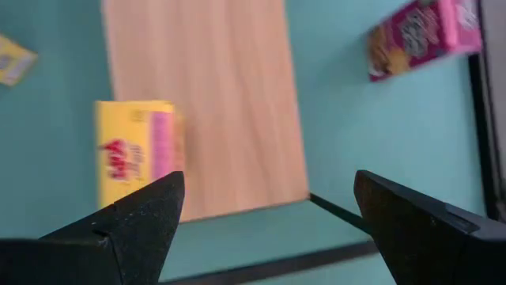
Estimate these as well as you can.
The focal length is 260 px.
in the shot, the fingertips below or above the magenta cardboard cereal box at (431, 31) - Below.
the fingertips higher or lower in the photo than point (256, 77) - Lower.
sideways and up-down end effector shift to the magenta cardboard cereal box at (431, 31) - Right: 6.7 inches and up: 2.8 inches.
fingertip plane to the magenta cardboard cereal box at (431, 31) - 7.3 inches.
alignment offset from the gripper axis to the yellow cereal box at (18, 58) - Left: 10.1 inches and up: 1.7 inches.
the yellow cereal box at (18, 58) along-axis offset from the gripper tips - 7.4 inches.
